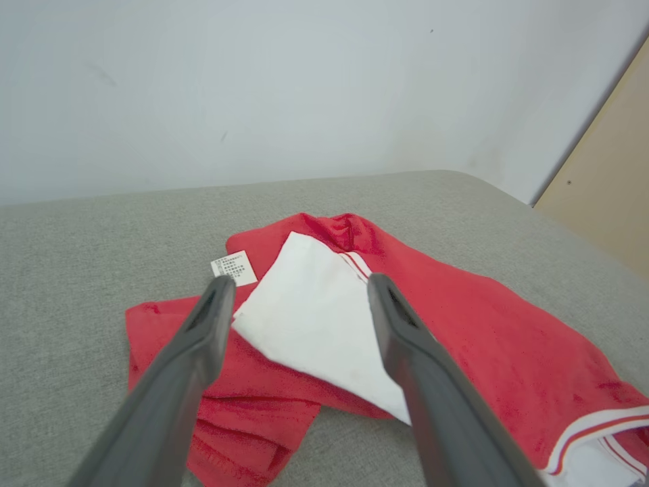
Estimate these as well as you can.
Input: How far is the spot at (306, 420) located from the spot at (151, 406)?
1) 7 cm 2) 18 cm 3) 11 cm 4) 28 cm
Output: 3) 11 cm
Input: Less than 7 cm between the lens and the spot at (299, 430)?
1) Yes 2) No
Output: 2) No
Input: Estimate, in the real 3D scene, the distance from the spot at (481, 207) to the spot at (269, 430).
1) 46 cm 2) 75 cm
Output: 1) 46 cm
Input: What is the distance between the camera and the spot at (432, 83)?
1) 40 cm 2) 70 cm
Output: 2) 70 cm
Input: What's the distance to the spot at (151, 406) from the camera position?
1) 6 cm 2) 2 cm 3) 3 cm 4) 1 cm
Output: 1) 6 cm
